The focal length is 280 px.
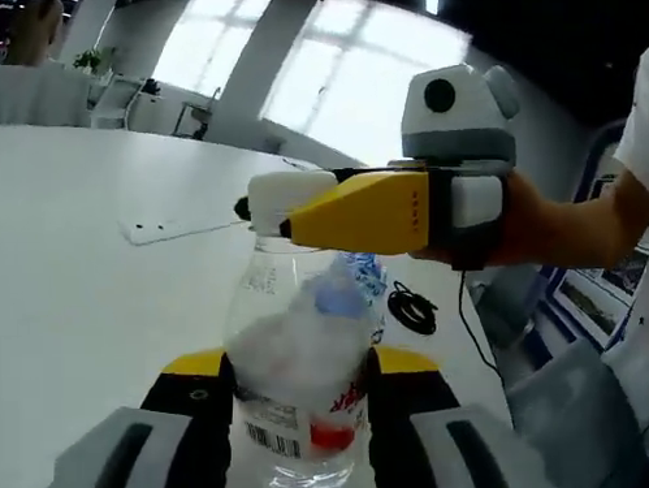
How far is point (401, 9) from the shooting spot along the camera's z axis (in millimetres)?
2022

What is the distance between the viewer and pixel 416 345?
0.386m

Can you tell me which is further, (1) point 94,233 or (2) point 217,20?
(2) point 217,20

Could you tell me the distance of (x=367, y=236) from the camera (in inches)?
3.23

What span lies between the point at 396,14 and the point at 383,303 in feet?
9.942

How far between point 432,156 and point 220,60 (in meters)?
3.777

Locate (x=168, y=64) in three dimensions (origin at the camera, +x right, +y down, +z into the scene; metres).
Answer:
(-2.335, -2.732, 3.002)

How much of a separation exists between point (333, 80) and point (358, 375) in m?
2.911

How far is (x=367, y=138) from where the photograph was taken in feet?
8.134

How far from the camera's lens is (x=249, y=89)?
269.3 centimetres

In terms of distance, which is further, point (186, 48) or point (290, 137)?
point (186, 48)

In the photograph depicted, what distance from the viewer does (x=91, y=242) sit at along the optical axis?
233mm

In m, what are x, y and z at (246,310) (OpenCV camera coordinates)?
(-0.027, 0.023, 0.091)

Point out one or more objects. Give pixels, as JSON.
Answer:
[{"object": "white table", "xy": [34, 284]}]

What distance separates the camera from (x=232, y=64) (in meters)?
2.760

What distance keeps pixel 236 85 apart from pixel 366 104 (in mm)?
1577

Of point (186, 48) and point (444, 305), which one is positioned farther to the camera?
point (186, 48)

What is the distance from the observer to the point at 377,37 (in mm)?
2187
